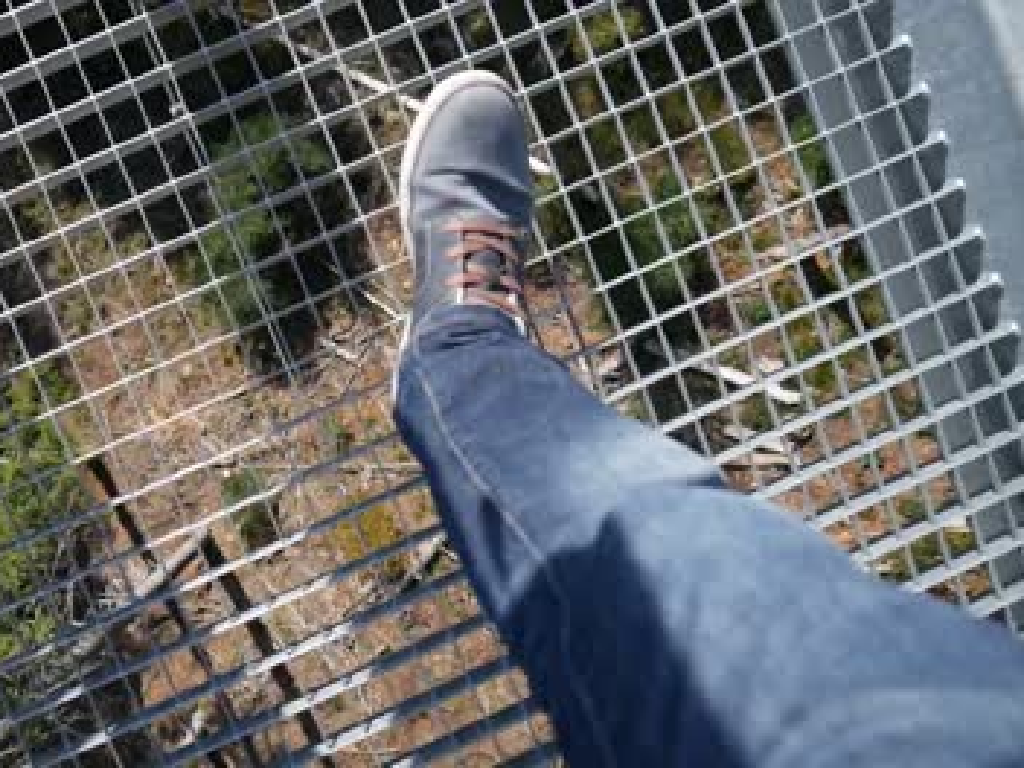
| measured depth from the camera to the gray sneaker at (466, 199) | 1.81m. |
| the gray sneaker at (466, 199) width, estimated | 0.11m. |
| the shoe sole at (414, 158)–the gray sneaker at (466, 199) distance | 0.06m. |
